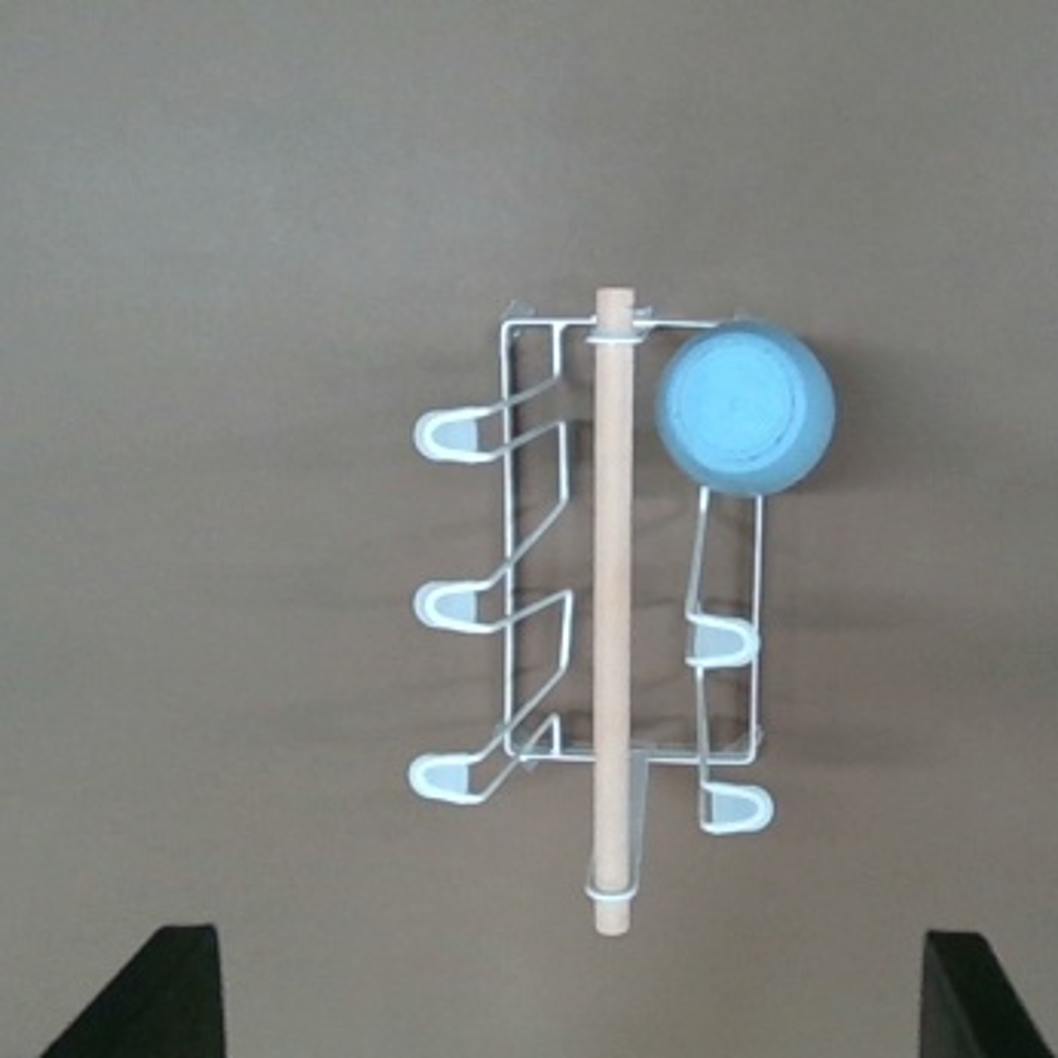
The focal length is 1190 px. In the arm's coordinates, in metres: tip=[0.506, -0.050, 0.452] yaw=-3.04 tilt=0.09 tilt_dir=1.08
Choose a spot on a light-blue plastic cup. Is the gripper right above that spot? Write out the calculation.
Light-blue plastic cup: pixel (741, 395)
Going straight down, the gripper lands at: (669, 531)
Gap right in the picture ≈ 0.033 m
Gap up in the picture ≈ 0.074 m
Picture right, in the arm's axes = (cos(yaw), sin(yaw)) = (cos(-3.04), sin(-3.04)) = (-0.995, -0.101)
Picture up, in the arm's axes = (-sin(yaw), cos(yaw)) = (0.101, -0.995)
Move = gap right · picture right + gap up · picture up = 0.033 · (-0.995, -0.101) + 0.074 · (0.101, -0.995) = (-0.025, -0.077) m
Goal = tip + move = (0.506, -0.050) + (-0.025, -0.077) = (0.481, -0.127) m
Distance to move = √((-0.025)² + (-0.077)²) = 0.081 m
Lined up (within 0.02 m)? 0.081 ≥ 0.02, so no
